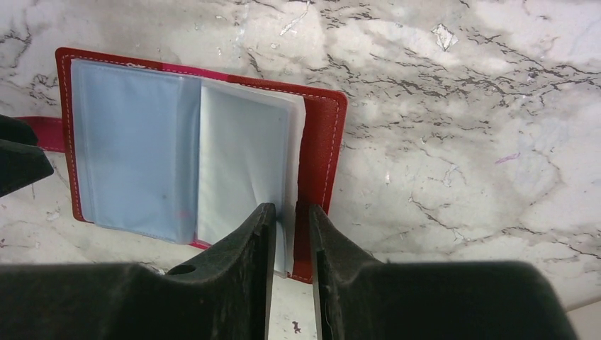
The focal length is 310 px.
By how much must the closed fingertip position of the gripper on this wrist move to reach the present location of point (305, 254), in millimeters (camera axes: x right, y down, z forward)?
(7, 27, 22)

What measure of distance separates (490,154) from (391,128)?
4.9 cm

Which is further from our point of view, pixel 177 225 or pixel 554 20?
pixel 177 225

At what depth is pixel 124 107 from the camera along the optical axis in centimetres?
16.2

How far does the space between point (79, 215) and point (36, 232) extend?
0.05 metres

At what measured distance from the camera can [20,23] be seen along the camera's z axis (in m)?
0.17

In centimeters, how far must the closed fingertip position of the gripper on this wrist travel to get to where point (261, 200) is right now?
2.0

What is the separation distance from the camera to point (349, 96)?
5.98 inches

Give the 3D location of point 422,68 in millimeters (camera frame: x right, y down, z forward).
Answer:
(56, -48, 143)

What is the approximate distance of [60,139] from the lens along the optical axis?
0.18 meters

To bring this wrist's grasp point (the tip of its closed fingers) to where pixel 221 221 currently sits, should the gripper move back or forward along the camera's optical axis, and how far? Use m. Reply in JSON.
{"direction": "forward", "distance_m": 0.024}

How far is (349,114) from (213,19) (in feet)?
0.27

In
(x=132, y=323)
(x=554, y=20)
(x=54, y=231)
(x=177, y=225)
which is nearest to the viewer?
(x=132, y=323)

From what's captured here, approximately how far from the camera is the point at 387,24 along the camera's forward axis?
141mm

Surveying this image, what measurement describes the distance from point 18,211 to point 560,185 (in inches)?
12.80

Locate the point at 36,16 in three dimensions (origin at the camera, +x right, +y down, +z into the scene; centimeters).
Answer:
(-14.5, -8.5, 16.7)

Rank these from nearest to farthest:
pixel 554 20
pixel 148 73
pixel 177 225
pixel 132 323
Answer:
1. pixel 132 323
2. pixel 554 20
3. pixel 148 73
4. pixel 177 225

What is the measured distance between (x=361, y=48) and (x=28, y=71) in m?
0.19

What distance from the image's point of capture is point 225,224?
0.569 ft

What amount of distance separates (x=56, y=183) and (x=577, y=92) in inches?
11.44

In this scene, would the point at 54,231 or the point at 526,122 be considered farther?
the point at 54,231

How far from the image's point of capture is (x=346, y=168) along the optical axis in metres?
0.16

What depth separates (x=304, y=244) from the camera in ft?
0.56

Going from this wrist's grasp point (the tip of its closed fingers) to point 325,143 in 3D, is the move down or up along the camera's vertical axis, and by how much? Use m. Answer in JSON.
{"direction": "up", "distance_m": 0.033}

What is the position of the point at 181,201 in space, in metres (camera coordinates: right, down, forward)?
(-0.068, 0.017, 0.173)

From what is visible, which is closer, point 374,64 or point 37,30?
point 374,64

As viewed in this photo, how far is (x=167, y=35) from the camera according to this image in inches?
6.22
